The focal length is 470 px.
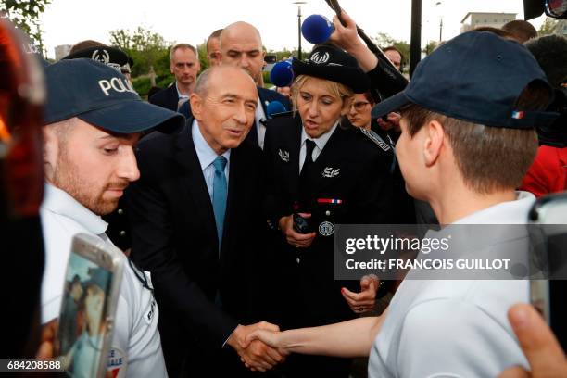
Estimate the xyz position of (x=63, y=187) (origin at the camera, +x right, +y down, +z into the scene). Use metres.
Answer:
(-0.88, -0.01, 1.89)

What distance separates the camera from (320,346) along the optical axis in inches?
87.4

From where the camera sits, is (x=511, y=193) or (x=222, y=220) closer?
(x=511, y=193)

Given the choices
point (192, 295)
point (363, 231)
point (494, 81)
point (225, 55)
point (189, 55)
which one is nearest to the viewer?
point (494, 81)

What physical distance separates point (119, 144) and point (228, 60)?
3355mm

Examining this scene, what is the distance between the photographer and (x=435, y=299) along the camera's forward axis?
1.22m

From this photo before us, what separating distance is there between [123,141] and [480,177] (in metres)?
1.42

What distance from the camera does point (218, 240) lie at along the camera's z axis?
290cm

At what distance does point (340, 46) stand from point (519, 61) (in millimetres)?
1958

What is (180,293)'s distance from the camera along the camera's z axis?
2.77 m

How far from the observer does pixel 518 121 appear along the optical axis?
4.79 ft

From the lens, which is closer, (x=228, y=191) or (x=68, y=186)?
(x=68, y=186)

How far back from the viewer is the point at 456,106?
1478 mm

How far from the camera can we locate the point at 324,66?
344 cm

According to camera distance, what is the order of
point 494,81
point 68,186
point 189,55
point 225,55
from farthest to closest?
point 189,55 > point 225,55 > point 68,186 > point 494,81

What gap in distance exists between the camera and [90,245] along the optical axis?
106 centimetres

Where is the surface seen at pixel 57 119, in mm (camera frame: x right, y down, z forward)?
(-877, -268, 1843)

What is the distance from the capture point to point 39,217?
47cm

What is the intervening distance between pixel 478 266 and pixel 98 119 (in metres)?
1.49

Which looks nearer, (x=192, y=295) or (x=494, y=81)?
(x=494, y=81)

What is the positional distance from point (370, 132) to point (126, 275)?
2.52 meters

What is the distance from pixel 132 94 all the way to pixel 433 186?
135 centimetres

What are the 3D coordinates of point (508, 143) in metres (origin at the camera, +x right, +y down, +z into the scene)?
(0.70, -0.14, 1.47)
